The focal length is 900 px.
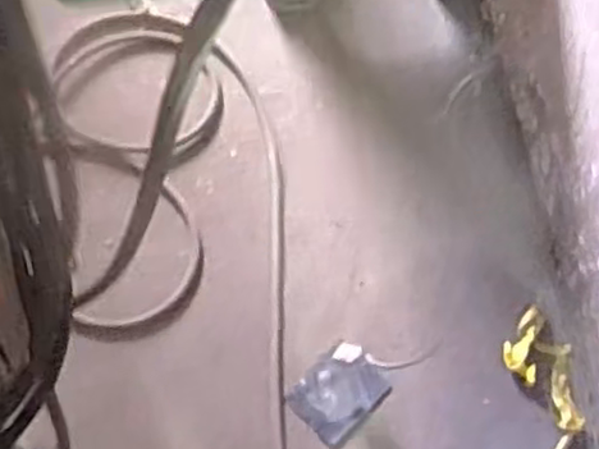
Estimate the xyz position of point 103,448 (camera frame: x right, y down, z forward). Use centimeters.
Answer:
(-31.3, 35.7, 141.3)

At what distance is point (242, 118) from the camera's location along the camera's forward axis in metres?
1.676

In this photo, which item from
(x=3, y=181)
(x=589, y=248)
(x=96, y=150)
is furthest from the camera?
(x=96, y=150)

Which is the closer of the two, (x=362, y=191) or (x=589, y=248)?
(x=589, y=248)

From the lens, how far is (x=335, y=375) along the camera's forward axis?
1495mm

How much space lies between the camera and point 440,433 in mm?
1457

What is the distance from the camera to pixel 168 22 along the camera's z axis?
173.2 centimetres

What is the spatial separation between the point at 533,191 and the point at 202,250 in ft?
1.942

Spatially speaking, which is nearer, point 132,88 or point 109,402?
point 109,402

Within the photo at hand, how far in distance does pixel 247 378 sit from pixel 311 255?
0.778 ft

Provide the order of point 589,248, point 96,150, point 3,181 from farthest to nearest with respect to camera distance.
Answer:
point 96,150 → point 589,248 → point 3,181

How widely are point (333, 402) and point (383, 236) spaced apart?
29.2cm

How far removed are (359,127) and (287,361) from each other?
1.450ft

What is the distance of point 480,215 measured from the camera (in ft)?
4.959

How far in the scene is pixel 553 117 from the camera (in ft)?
4.851

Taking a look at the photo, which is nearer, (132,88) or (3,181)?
(3,181)

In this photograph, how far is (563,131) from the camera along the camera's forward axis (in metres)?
1.454

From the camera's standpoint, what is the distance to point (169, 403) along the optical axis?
1.461 meters

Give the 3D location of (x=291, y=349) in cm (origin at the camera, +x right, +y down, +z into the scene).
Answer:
(-1.4, 21.1, 150.7)

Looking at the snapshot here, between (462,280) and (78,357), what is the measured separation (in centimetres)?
64.0

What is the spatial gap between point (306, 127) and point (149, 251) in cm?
37.6

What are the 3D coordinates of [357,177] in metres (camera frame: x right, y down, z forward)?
(0.102, -0.082, 1.589)

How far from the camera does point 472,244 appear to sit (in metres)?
1.506
